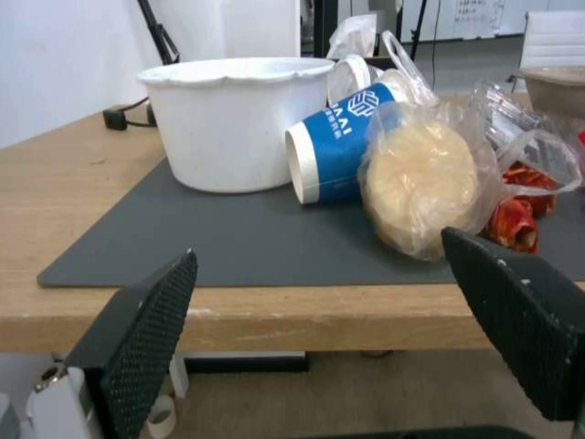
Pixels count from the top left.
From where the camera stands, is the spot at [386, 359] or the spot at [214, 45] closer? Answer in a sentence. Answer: The closer one is the spot at [214, 45].
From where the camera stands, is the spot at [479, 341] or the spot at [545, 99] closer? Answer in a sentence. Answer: The closer one is the spot at [479, 341].
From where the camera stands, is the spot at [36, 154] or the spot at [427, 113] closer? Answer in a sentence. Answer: The closer one is the spot at [427, 113].
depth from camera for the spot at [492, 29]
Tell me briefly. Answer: 227.2cm or so.
